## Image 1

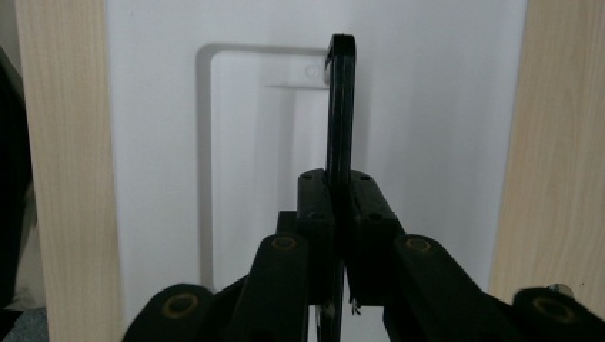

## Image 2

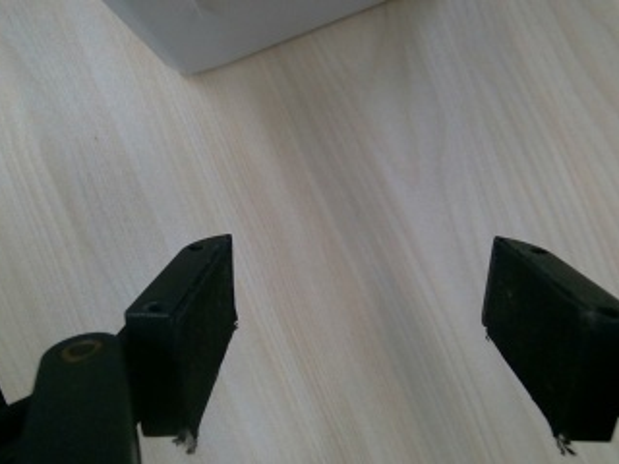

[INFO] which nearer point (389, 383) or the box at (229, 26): The box at (229, 26).
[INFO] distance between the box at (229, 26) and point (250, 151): 6.2 centimeters.
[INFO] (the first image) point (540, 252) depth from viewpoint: 33.3 centimeters.
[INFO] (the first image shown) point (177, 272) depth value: 28.8 centimeters.
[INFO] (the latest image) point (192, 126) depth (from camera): 21.6 centimeters.
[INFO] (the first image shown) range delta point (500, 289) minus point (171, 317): 28.3 centimeters.
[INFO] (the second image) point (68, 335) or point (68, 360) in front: Point (68, 360).
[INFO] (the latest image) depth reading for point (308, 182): 22.0 centimeters.
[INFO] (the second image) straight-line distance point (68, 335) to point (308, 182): 14.7 centimeters.
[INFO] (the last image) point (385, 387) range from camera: 22.6 centimeters.
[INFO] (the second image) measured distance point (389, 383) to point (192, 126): 17.1 centimeters.
